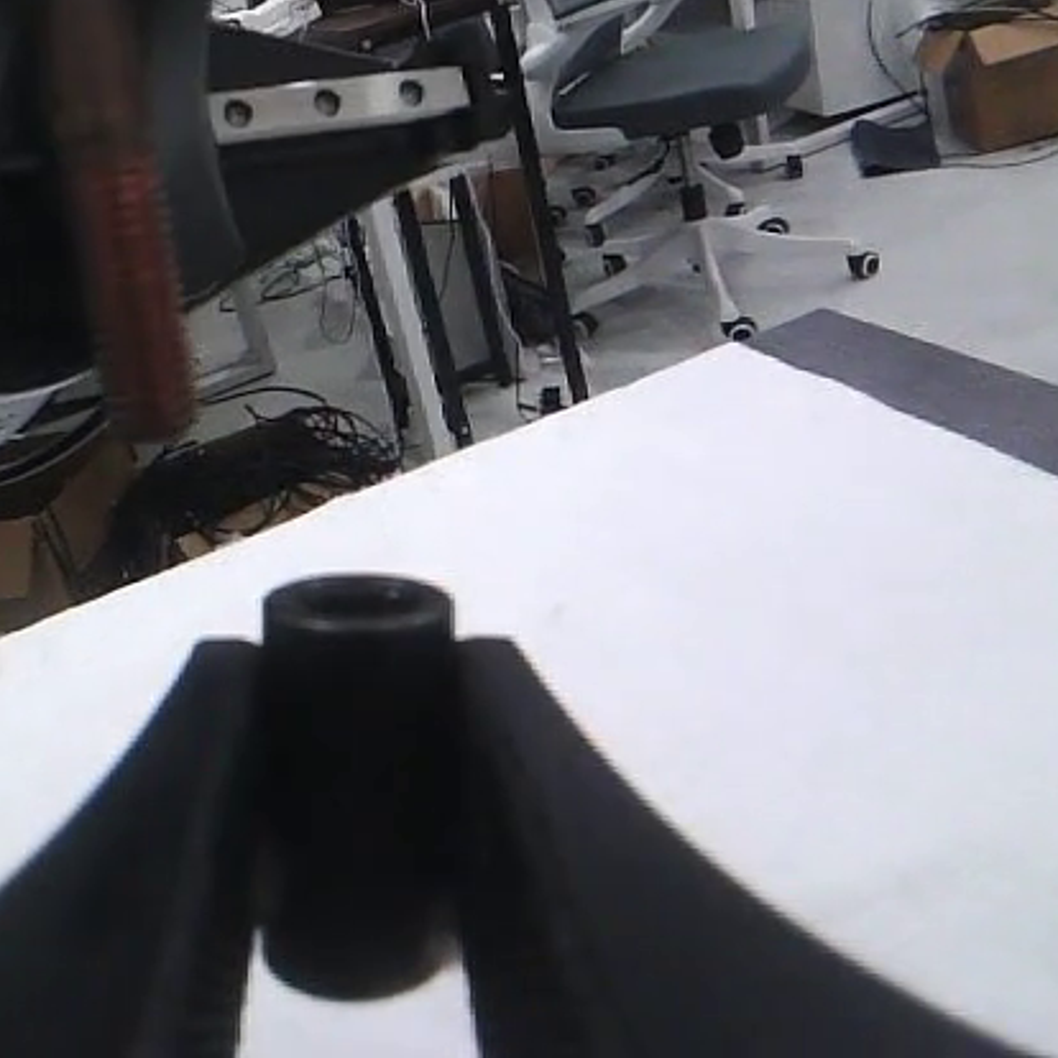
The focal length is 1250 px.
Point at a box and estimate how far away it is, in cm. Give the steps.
Position in the image: (1008, 72)
Edge pixels: (995, 25), (1009, 147)
Span in the image = sqrt((1009 - 995)**2 + (147 - 25)**2) = 123 px
Real span ~ 31.5 cm
Distance = focal length * real span / span in the image = 1250 * 31.5 / 123 = 320.1 cm
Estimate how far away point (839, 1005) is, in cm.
6.4
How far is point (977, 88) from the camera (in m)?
3.162
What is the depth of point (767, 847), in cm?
44.6
